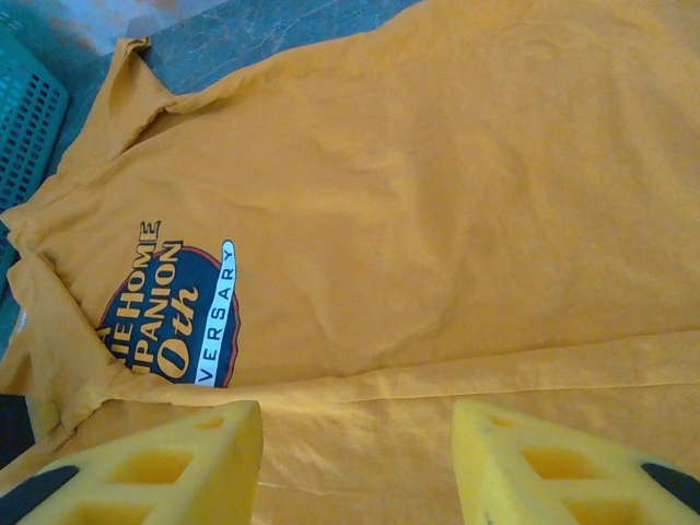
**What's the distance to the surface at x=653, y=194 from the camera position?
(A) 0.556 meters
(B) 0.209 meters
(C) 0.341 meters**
(B)

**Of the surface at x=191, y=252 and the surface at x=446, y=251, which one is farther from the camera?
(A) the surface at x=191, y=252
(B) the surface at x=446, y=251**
(A)

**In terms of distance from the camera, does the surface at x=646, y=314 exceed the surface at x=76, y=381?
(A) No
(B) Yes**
(A)

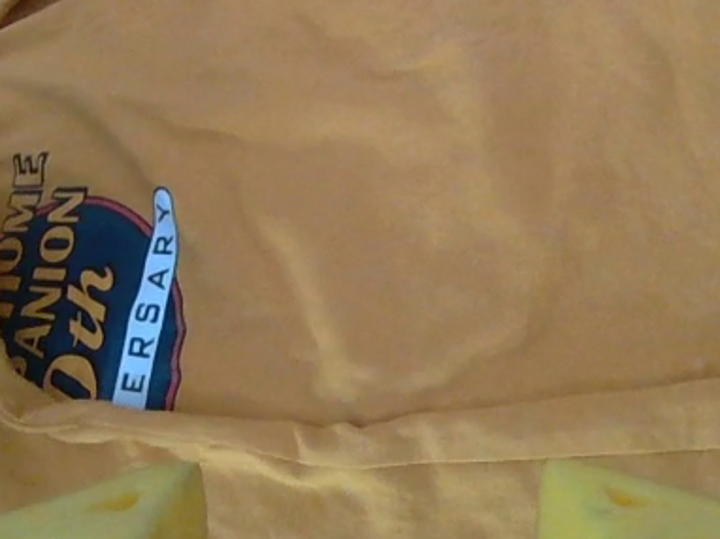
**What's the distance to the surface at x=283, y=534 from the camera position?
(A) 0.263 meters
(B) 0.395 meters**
(A)

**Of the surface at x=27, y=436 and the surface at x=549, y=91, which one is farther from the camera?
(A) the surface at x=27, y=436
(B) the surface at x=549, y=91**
(A)

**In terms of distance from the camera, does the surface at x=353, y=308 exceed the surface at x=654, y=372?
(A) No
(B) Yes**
(B)

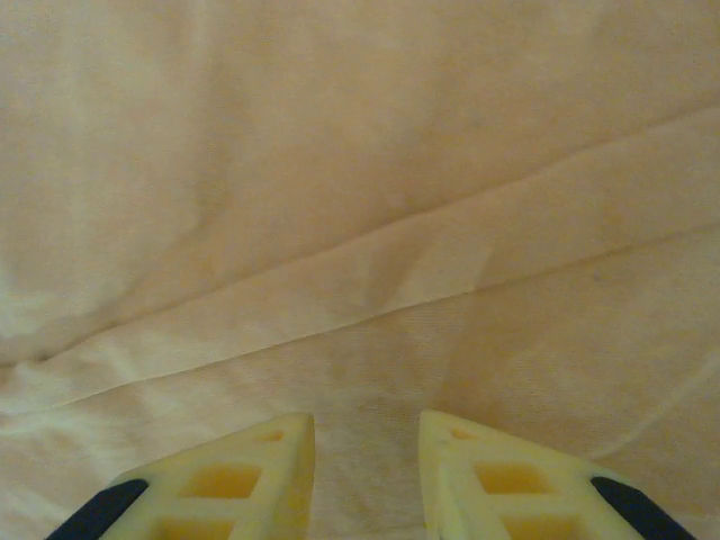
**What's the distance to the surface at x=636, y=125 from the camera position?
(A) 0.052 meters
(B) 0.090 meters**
(B)

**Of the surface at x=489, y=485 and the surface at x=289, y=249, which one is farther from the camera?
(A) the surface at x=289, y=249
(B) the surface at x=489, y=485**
(A)

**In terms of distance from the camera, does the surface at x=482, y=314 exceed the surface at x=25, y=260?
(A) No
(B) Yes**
(A)

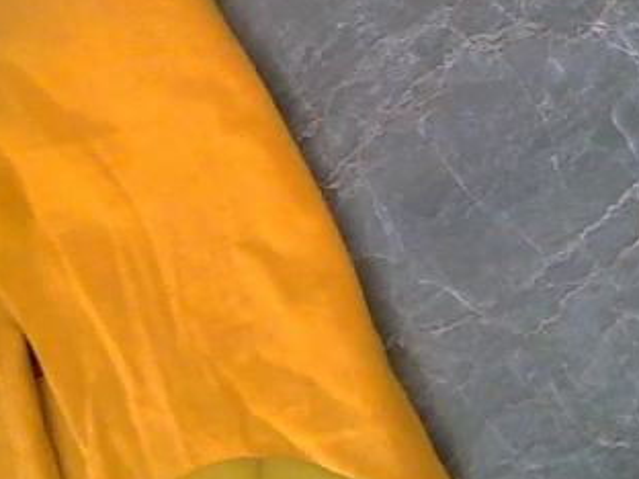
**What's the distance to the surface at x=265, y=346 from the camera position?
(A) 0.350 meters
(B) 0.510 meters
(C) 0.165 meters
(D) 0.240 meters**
(D)

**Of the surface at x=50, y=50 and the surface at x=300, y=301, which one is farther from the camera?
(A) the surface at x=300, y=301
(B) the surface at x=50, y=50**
(B)

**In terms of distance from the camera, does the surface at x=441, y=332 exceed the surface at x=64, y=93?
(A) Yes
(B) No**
(B)

